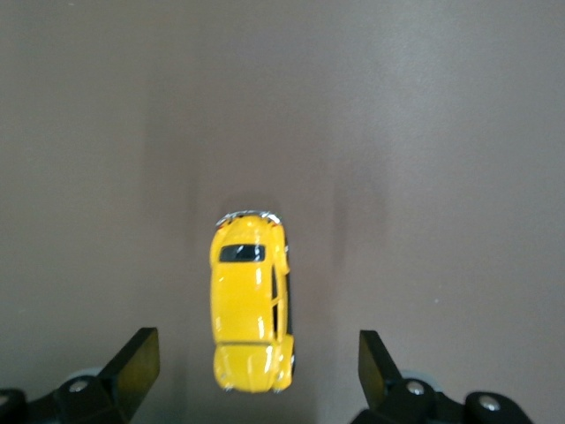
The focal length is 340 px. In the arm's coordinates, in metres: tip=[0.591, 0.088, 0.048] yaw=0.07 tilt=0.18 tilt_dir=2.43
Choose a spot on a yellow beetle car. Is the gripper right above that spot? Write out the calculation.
Yellow beetle car: pixel (250, 298)
Going straight down, the gripper lands at: (266, 329)
Error right in the image: about -0.008 m
Error up in the image: about 0.017 m
Image right, in the arm's axes = (cos(yaw), sin(yaw)) = (cos(0.07), sin(0.07)) = (0.998, 0.070)
Image up, in the arm's axes = (-sin(yaw), cos(yaw)) = (-0.070, 0.998)
Move = error right * image right + error up * image up = -0.008 * (0.998, 0.070) + 0.017 * (-0.070, 0.998) = (-0.009, 0.016) m
Target = tip + move = (0.591, 0.088) + (-0.009, 0.016) = (0.582, 0.104) m
Length of the move = sqrt((-0.009)^2 + 0.016^2) = 0.018 m
Lined up (within 0.02 m)? 0.018 < 0.02, so yes
